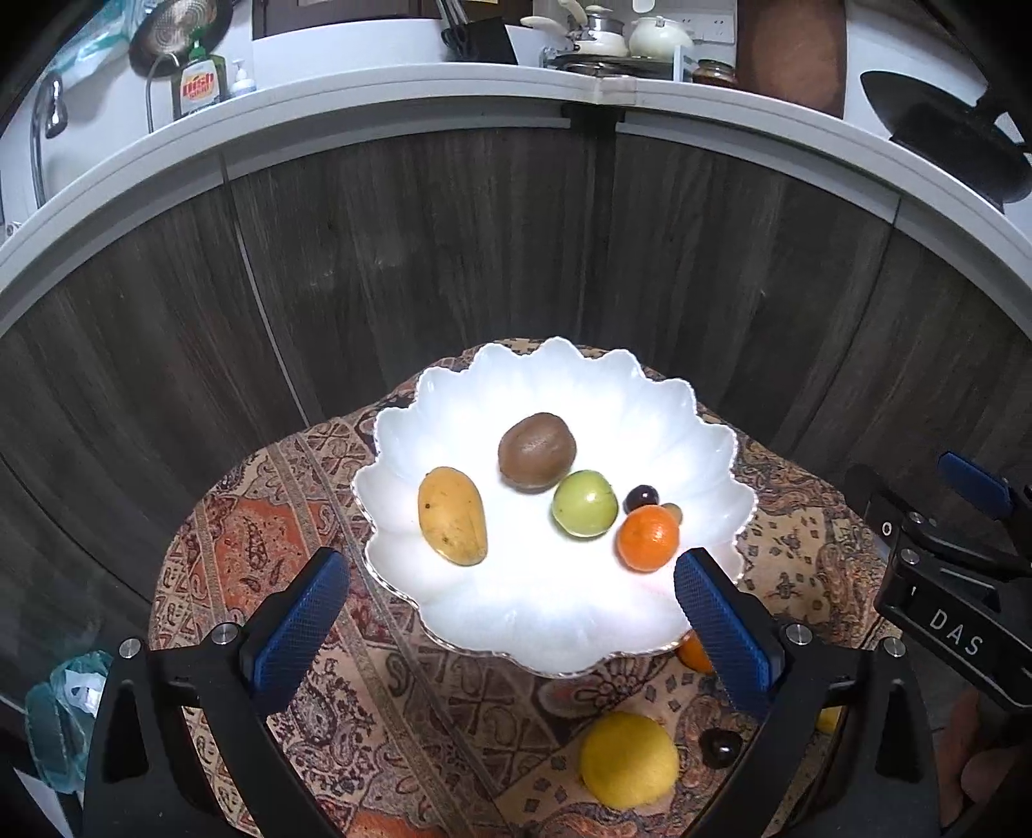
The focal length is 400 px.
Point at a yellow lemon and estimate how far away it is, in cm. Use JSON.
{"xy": [629, 757], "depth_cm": 14.9}
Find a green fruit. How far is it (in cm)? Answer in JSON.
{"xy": [585, 507], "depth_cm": 26.5}
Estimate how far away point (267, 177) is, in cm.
24.6
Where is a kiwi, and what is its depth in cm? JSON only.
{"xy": [539, 446], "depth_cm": 29.7}
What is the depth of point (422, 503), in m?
0.273
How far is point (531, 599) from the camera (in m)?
0.261
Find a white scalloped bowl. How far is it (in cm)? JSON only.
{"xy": [549, 601], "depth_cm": 26.0}
